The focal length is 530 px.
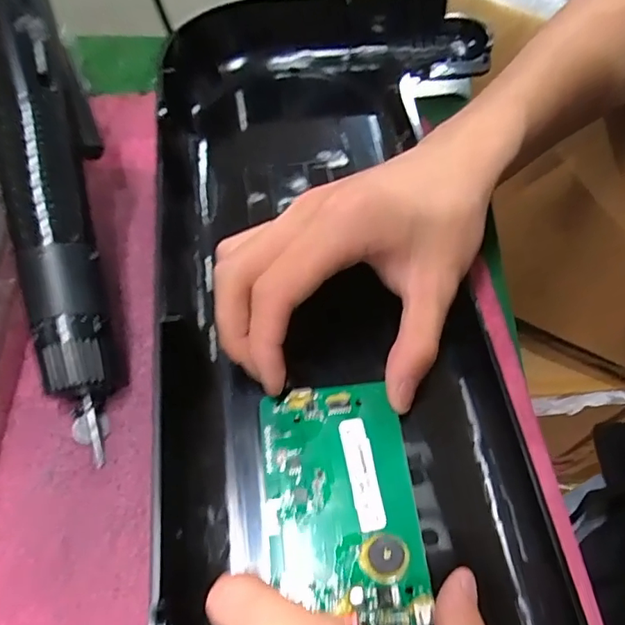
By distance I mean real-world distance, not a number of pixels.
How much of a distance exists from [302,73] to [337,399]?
253mm

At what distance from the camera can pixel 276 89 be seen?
0.403 metres

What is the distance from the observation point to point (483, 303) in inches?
10.93

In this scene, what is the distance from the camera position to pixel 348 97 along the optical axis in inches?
16.01

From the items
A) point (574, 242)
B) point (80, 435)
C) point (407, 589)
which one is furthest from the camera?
point (574, 242)

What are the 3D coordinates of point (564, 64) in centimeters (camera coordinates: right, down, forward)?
(12.9, -12.1, 28.6)

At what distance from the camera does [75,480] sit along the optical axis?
0.235 meters

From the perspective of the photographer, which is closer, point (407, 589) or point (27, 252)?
point (407, 589)

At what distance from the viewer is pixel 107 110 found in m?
0.391

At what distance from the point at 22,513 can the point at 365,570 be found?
0.145 m

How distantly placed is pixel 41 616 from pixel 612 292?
48.8 centimetres

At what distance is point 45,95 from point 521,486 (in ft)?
0.908

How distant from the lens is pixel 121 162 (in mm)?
360

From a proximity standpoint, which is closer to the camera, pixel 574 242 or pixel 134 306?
pixel 134 306

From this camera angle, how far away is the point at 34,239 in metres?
0.251

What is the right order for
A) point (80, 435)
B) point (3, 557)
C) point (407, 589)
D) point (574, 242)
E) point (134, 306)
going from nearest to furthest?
point (407, 589) → point (3, 557) → point (80, 435) → point (134, 306) → point (574, 242)

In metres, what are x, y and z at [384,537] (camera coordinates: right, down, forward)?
(0.028, 0.089, 0.195)

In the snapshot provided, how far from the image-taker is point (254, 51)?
0.393 metres

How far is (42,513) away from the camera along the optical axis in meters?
0.223

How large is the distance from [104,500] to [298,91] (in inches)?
11.75

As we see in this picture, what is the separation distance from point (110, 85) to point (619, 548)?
486mm

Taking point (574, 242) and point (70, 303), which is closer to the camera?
point (70, 303)

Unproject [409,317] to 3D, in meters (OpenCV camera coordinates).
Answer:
(0.043, 0.004, 0.234)
